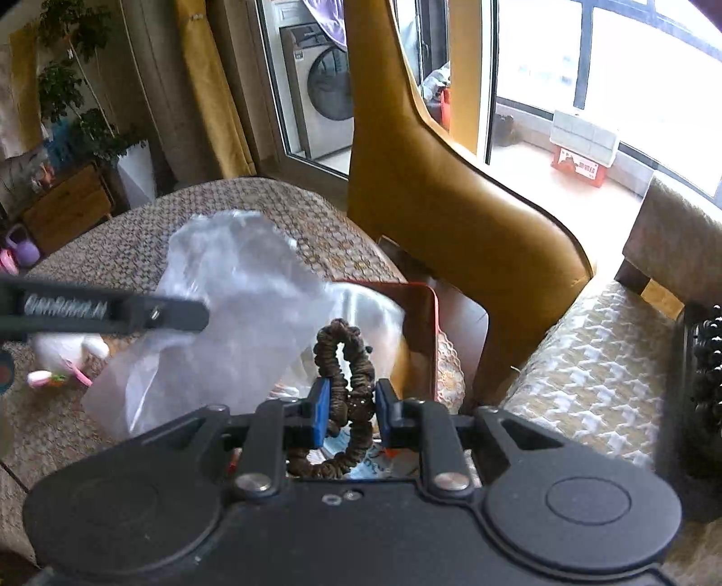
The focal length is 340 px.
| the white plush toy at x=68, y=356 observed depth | 11.2 inches |
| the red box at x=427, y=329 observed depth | 10.9 inches |
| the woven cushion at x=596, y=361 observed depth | 12.9 inches |
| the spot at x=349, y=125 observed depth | 68.7 inches |
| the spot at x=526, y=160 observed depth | 67.2 inches |
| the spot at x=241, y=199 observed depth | 21.5 inches |
